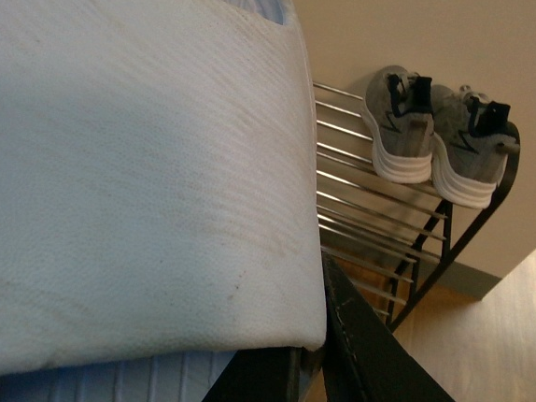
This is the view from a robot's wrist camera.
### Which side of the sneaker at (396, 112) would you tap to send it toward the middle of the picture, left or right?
Right

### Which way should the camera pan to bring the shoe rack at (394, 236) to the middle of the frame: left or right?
Right

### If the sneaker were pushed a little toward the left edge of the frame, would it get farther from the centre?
No

